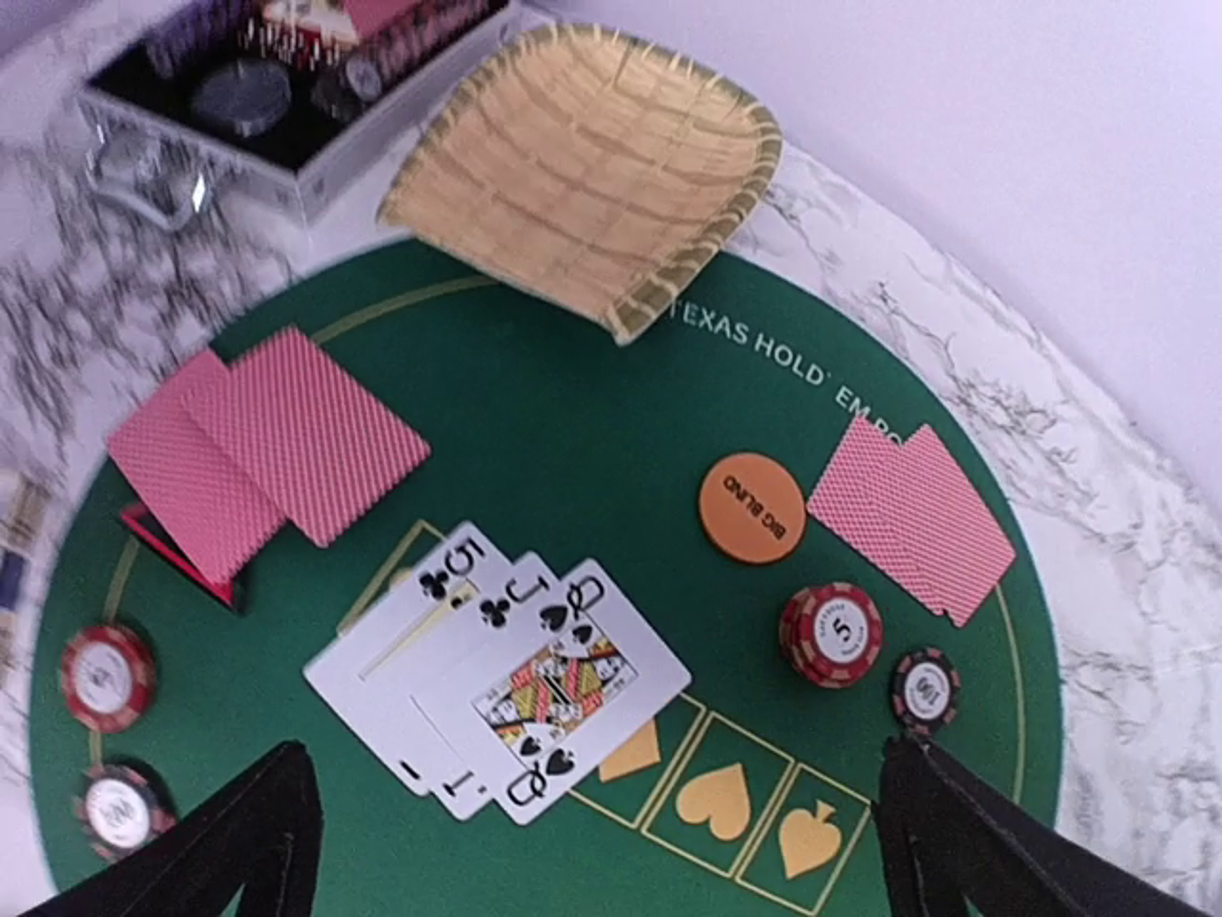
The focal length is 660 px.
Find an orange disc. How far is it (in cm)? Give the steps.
Location: (753, 507)
Edges: (752, 453), (752, 562)
Apparent size = 562 − 453 = 109 px
Actual size ≈ 4.8 cm
Depth = focal length × actual size ÷ apparent size = 660 × 4.8 ÷ 109 = 29.1 cm
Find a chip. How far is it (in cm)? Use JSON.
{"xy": [107, 673], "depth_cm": 18.8}
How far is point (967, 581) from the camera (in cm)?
28.9
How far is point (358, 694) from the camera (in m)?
0.218
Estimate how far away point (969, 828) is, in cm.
6.6
